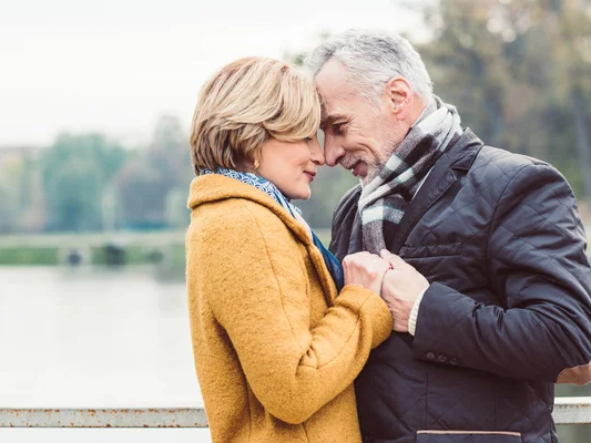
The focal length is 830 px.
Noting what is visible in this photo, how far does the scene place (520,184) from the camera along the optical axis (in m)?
1.83

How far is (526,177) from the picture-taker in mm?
1827

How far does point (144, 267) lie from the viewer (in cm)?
4599

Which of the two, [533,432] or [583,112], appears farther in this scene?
[583,112]

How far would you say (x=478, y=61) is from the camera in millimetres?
35505

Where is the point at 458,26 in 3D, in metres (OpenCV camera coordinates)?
(6.74, -8.10, 34.25)

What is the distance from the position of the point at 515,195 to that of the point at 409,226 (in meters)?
0.26

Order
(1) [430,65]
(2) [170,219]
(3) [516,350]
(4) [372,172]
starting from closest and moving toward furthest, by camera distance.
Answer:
(3) [516,350] → (4) [372,172] → (1) [430,65] → (2) [170,219]

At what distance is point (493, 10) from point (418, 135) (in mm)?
36095

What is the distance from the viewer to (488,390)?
1871 mm

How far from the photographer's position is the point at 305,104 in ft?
6.12

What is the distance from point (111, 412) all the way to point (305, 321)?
2.17 feet

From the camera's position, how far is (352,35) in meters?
2.12

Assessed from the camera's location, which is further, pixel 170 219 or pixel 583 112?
pixel 170 219

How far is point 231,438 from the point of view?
181 centimetres

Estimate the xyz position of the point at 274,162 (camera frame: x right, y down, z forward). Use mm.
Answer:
(-48, -134, 1870)

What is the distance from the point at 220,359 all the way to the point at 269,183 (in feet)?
1.32

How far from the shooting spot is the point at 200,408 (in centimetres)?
204

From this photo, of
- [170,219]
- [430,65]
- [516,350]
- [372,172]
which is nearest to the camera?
[516,350]

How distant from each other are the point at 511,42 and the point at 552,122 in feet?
13.4

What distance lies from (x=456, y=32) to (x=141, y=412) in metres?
34.0

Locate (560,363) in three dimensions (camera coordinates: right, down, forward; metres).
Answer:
(0.56, 0.30, 1.76)
